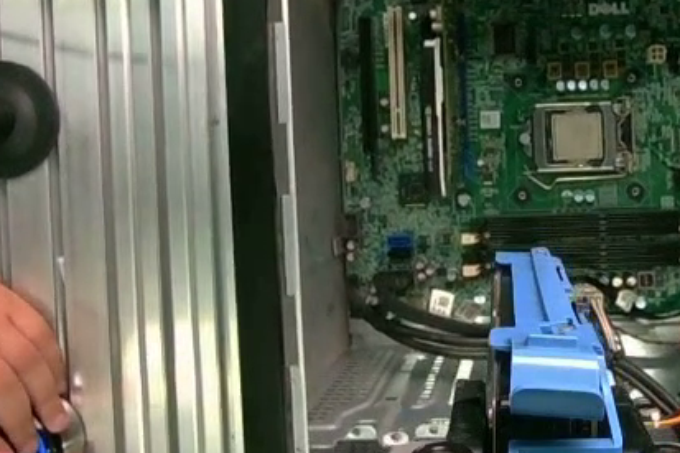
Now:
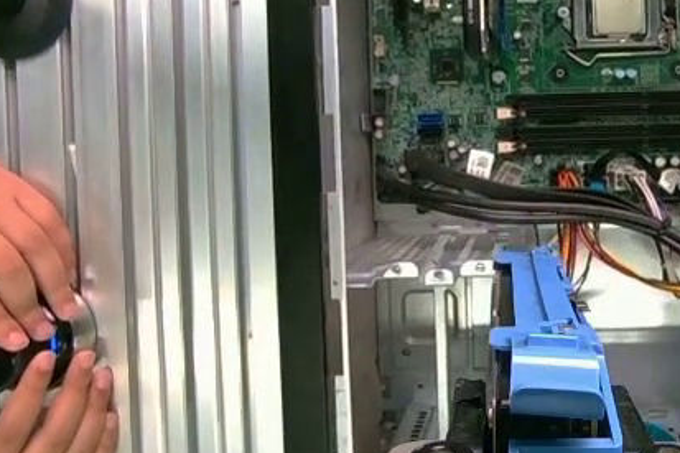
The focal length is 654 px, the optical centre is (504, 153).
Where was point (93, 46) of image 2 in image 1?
[79, 165]
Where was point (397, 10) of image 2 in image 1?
[366, 137]
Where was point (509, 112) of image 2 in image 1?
[473, 237]
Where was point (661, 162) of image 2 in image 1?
[618, 282]
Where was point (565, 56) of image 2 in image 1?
[527, 180]
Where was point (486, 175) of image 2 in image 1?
[447, 313]
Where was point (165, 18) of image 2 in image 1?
[148, 138]
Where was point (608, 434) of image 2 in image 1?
on the gripper
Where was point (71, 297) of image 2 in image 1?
[61, 407]
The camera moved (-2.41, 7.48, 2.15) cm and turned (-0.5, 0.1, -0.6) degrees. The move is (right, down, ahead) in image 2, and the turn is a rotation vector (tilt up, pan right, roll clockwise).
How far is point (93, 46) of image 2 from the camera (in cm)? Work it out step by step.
In image 1: (79, 165)
Lens distortion: small
Without the rotation = (79, 165) rotated by (0.5, -0.1, 0.6) degrees = (77, 155)
Parallax in y = 155 - 46 = 109 px
Pixels from centre = 155 - 153 = 2 px
Depth = (focal length * move down - pixels from centre * move ahead) / parallax = (654 * 7.48 - 2 * 2.15) / 109 = (4891.92 - 4.3) / 109 = 4887.62 / 109 = 44.8 cm
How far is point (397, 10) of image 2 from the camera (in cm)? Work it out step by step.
In image 1: (366, 137)
Lens distortion: small
Without the rotation = (366, 137) rotated by (0.5, -0.1, 0.6) degrees = (365, 130)
Parallax in y = 130 - 10 = 120 px
Pixels from centre = 130 - 153 = -23 px
Depth = (focal length * move down - pixels from centre * move ahead) / parallax = (654 * 7.48 - (-23) * 2.15) / 120 = (4891.92 - (-49.45)) / 120 = 4941.37 / 120 = 41.2 cm
